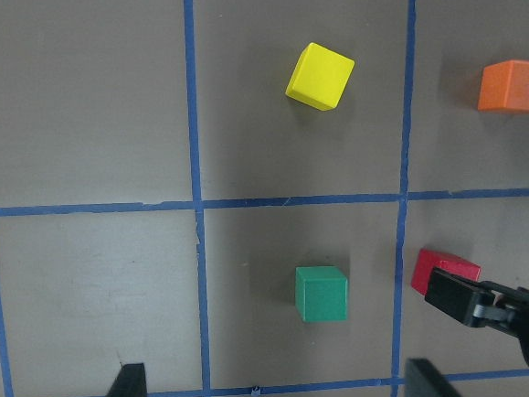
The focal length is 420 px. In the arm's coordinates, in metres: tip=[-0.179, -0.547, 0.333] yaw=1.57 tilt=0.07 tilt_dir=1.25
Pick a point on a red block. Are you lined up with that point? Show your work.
Red block: at (450, 262)
Spot straight below the gripper: (233, 229)
Gap right in the image ≈ 0.236 m
Gap up in the image ≈ -0.038 m
Image right, in the arm's axes = (cos(yaw), sin(yaw)) = (cos(1.57), sin(1.57)) = (0.001, 1.000)
Image up, in the arm's axes = (-sin(yaw), cos(yaw)) = (-1.000, 0.001)
Move = gap right · image right + gap up · image up = 0.236 · (0.001, 1.000) + (-0.038) · (-1.000, 0.001) = (0.038, 0.236) m
Target = tip + move = (-0.179, -0.547) + (0.038, 0.236) = (-0.141, -0.311) m
Distance to move = √(0.038² + 0.236²) = 0.239 m
Lined up (within 0.02 m)? 0.239 ≥ 0.02, so no
